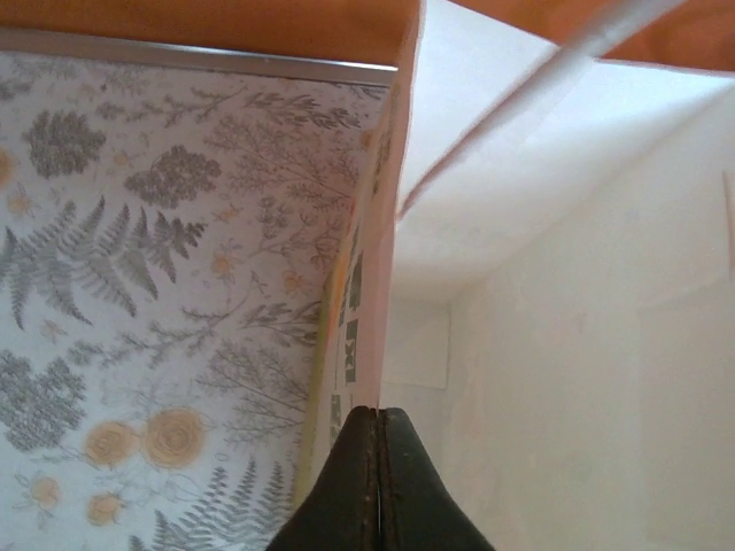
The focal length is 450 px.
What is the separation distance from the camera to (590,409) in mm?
185

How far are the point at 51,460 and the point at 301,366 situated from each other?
6.77 inches

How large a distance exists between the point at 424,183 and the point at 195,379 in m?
0.222

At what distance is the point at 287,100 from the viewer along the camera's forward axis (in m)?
0.418

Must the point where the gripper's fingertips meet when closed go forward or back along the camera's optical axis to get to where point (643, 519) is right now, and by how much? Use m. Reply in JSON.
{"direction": "forward", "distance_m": 0.052}

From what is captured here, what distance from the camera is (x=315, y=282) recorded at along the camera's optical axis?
14.44 inches

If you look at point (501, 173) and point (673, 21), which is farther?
point (673, 21)

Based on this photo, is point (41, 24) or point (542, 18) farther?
point (542, 18)

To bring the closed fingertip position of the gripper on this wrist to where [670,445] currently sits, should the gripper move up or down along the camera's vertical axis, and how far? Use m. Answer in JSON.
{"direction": "down", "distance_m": 0.023}

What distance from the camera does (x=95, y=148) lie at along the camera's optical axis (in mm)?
360

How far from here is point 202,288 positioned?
34.5cm

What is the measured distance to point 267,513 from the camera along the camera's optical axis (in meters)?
0.306

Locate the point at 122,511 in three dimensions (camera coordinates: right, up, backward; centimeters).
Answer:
(-15.9, -15.4, -28.7)

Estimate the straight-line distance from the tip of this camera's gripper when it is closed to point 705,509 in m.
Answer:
0.109

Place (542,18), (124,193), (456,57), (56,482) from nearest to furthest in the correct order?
(456,57) < (56,482) < (124,193) < (542,18)

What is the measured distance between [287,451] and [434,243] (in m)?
0.183

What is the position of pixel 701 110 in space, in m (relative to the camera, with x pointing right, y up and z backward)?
(0.118, 0.058, -0.157)

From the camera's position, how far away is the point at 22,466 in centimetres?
28.3

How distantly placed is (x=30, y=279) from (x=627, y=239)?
1.231 feet

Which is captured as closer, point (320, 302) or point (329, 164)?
point (320, 302)

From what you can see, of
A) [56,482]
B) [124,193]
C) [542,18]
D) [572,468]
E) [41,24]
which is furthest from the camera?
[542,18]

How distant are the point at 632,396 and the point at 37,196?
405 millimetres

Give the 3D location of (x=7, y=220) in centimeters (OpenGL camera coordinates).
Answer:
(-26.6, 4.0, -32.7)

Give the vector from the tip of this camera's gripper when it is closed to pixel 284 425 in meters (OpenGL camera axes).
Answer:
(-0.063, -0.077, -0.231)

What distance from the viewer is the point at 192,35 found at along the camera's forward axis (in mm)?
422

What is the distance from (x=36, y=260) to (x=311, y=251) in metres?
0.202

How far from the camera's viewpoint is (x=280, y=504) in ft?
1.015
